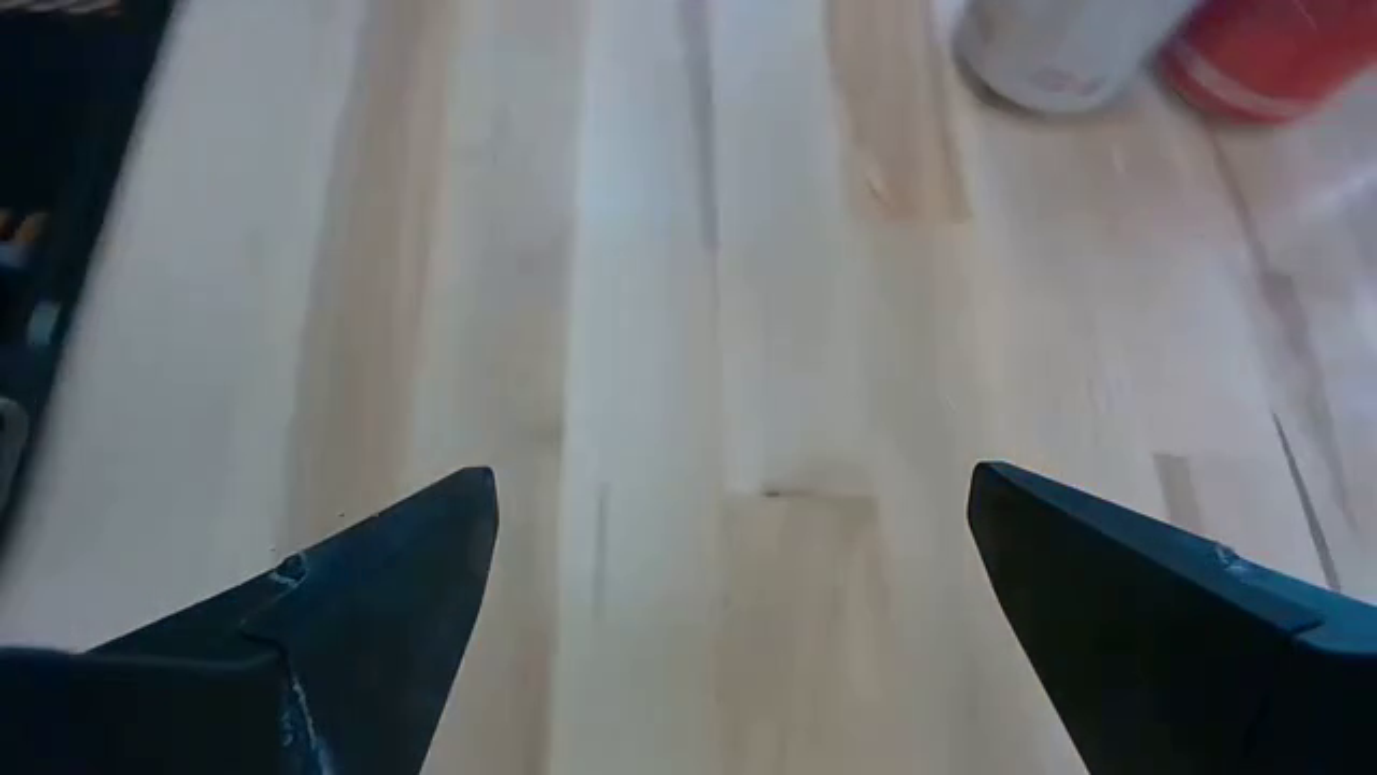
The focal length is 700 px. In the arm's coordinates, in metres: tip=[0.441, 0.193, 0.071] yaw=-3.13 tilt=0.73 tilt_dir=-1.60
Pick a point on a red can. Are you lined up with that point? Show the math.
Red can: at (1264, 54)
Where the gripper would land if it went straight down: (713, 569)
Gap right in the picture ≈ 0.184 m
Gap up in the picture ≈ 0.163 m
Picture right, in the arm's axes = (cos(yaw), sin(yaw)) = (cos(-3.13), sin(-3.13)) = (-1.000, -0.012)
Picture up, in the arm's axes = (-sin(yaw), cos(yaw)) = (0.012, -1.000)
Move = gap right · picture right + gap up · picture up = 0.184 · (-1.000, -0.012) + 0.163 · (0.012, -1.000) = (-0.182, -0.165) m
New position = tip + move = (0.441, 0.193) + (-0.182, -0.165) = (0.259, 0.028) m
Distance to move = √((-0.182)² + (-0.165)²) = 0.246 m
Lined up (within 0.02 m)? 0.246 ≥ 0.02, so no
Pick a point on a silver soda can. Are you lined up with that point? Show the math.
Silver soda can: at (1055, 52)
Where the gripper would land if it went straight down: (713, 569)
Gap right in the picture ≈ 0.112 m
Gap up in the picture ≈ 0.160 m
Picture right, in the arm's axes = (cos(yaw), sin(yaw)) = (cos(-3.13), sin(-3.13)) = (-1.000, -0.012)
Picture up, in the arm's axes = (-sin(yaw), cos(yaw)) = (0.012, -1.000)
Move = gap right · picture right + gap up · picture up = 0.112 · (-1.000, -0.012) + 0.160 · (0.012, -1.000) = (-0.110, -0.161) m
New position = tip + move = (0.441, 0.193) + (-0.110, -0.161) = (0.331, 0.032) m
Distance to move = √((-0.110)² + (-0.161)²) = 0.195 m
Lined up (within 0.02 m)? 0.195 ≥ 0.02, so no
